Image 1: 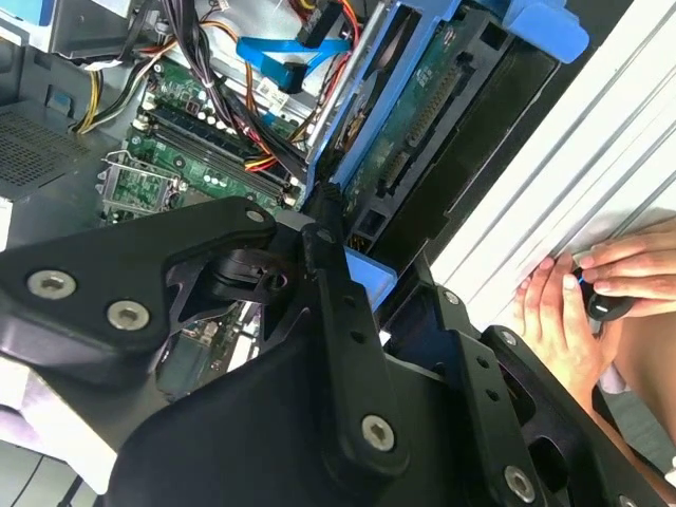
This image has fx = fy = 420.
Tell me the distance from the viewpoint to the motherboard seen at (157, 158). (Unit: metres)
The photo places the motherboard seen at (157, 158) at a depth of 0.403 meters.
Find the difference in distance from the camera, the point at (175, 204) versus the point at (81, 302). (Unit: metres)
Seen from the camera, the point at (175, 204) lies further off than the point at (81, 302) by about 0.361 meters.
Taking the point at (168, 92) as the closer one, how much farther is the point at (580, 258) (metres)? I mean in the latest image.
With the point at (168, 92) set to zero depth, the point at (580, 258) sits at 0.067 meters.
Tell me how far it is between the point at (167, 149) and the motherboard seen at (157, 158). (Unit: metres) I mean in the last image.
From the point at (167, 149) to the motherboard seen at (157, 158) it is 0.015 meters.
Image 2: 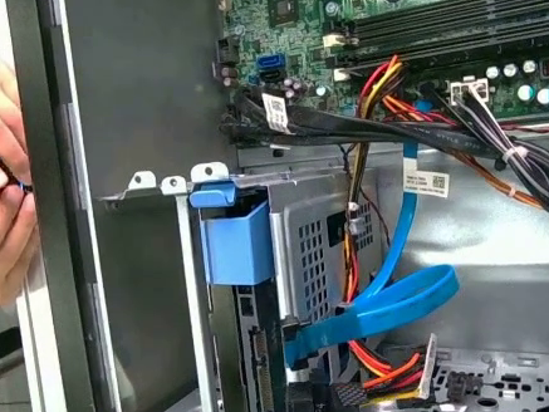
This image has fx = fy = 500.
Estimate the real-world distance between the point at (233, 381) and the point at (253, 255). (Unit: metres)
The point at (253, 255) lies at a distance from the point at (233, 381) of about 0.057 meters.
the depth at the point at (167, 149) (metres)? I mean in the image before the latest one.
Relative to the camera, the point at (167, 149) sits at a depth of 0.398 meters.
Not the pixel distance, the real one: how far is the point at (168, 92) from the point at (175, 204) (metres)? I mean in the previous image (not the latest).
Straight-line distance, the point at (168, 92) to the point at (175, 204): 0.109 meters.
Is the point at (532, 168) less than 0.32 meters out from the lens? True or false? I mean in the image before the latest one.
false
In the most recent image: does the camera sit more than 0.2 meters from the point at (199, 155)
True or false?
true
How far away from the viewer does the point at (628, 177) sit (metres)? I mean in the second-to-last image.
Relative to the camera, the point at (628, 177) sits at a depth of 0.414 meters.
